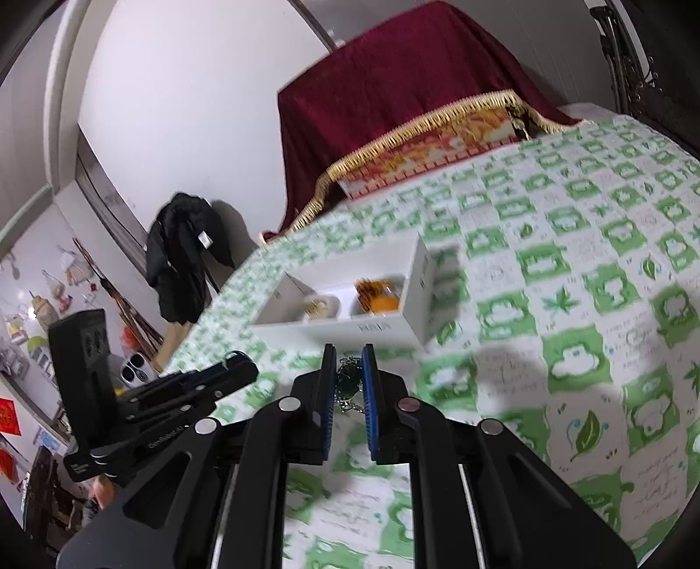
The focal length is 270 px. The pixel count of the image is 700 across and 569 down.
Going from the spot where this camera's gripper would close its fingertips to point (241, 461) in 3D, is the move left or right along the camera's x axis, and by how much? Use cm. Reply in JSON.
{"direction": "left", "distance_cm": 2.7}

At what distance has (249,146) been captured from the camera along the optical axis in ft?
2.73

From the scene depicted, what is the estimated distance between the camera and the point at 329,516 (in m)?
0.13

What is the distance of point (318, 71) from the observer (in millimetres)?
398

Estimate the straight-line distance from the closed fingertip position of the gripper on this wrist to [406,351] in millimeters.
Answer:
91

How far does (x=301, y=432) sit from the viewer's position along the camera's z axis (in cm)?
7.3

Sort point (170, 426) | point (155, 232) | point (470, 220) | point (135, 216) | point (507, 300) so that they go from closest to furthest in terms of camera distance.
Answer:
point (170, 426)
point (507, 300)
point (470, 220)
point (155, 232)
point (135, 216)

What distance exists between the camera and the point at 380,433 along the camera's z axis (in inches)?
2.74

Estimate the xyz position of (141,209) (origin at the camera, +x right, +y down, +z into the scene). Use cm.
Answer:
(-130.0, -48.9, 128.6)

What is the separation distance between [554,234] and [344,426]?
247mm

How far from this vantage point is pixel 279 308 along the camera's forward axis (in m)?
0.33

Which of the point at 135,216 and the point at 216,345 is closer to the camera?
the point at 216,345

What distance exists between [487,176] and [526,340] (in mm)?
281

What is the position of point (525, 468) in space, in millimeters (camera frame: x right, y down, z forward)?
(48, 49, 48)

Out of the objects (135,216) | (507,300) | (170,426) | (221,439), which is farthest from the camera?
(135,216)

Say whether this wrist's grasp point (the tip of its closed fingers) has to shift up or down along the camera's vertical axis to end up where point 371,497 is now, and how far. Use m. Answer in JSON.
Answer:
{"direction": "down", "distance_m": 0.094}

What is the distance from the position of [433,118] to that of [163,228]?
3.436ft

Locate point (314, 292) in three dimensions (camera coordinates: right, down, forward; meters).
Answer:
(-0.043, 0.007, 0.354)

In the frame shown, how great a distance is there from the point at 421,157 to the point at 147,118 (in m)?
1.27

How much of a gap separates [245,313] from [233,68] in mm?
827

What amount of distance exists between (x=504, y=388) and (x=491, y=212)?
0.21 m

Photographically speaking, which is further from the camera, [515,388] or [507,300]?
[507,300]

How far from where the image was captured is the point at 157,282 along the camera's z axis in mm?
986

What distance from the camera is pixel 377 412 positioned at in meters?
0.08

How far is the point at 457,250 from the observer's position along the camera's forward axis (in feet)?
0.85

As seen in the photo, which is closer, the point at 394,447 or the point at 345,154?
the point at 394,447

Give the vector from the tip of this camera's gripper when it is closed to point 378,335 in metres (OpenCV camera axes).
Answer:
(0.023, 0.002, 0.079)
